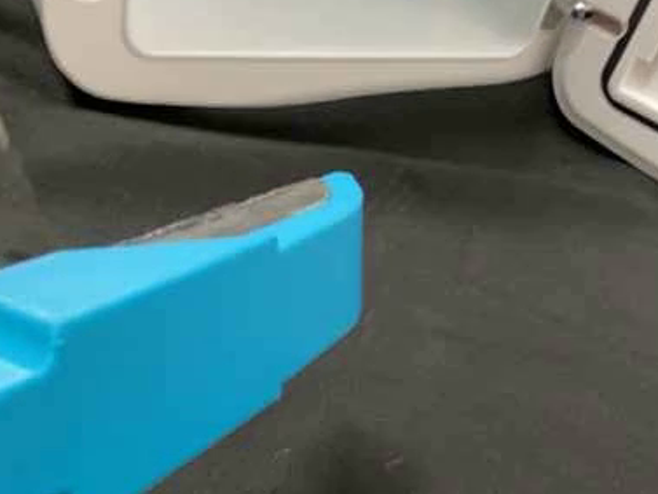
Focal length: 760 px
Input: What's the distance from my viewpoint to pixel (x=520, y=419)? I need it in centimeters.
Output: ~26.2 cm
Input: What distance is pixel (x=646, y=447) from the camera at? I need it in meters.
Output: ~0.262 m
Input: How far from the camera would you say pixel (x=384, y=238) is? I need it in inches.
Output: ~12.6 in
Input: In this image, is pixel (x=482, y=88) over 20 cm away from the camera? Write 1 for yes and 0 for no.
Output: 1
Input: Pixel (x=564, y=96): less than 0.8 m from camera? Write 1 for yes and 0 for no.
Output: 1
